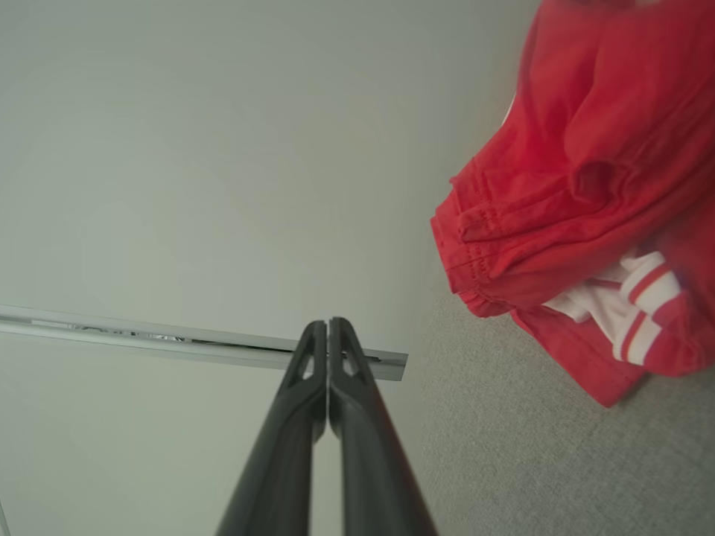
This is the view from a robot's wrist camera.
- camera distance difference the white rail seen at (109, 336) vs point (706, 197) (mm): 493
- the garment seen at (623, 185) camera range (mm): 135
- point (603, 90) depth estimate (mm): 135
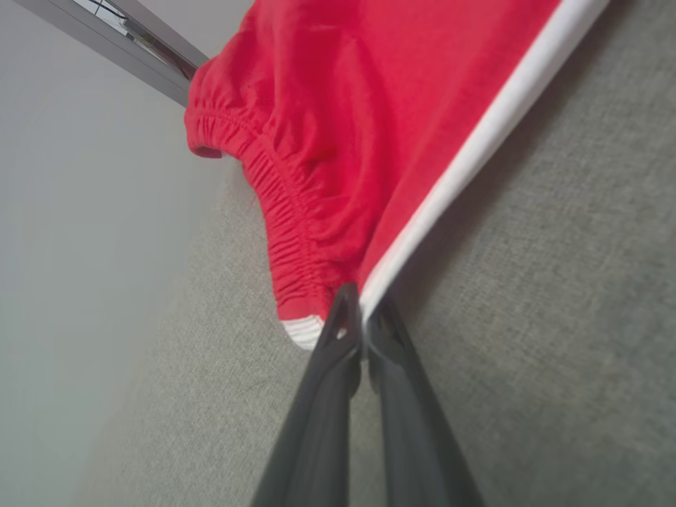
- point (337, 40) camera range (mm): 150
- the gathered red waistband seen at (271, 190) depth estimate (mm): 143
